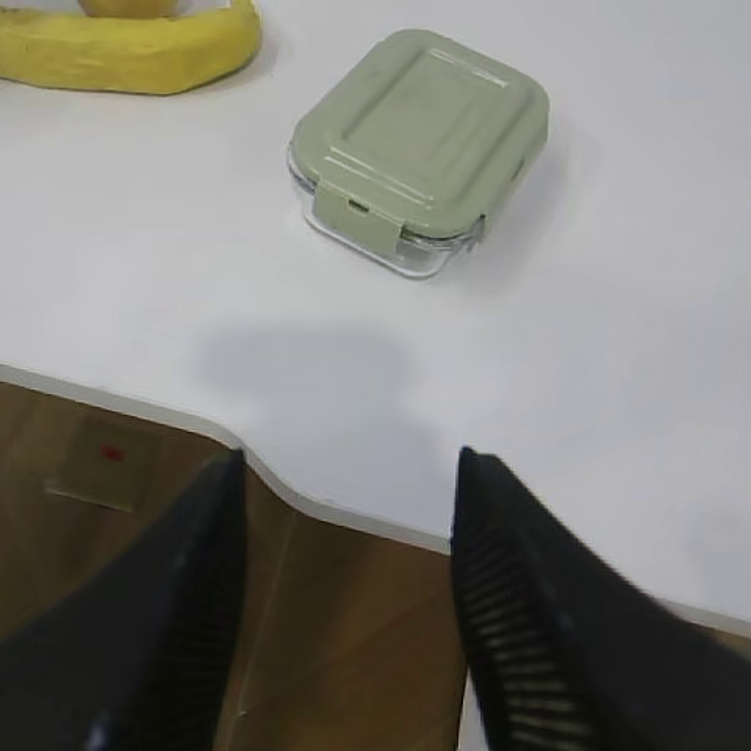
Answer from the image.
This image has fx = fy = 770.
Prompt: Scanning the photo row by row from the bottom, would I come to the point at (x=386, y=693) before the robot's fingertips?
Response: yes

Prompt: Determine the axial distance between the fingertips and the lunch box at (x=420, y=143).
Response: 29.1 centimeters

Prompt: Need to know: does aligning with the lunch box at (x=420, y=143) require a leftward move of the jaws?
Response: no

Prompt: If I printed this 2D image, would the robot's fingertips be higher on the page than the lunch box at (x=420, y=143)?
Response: no

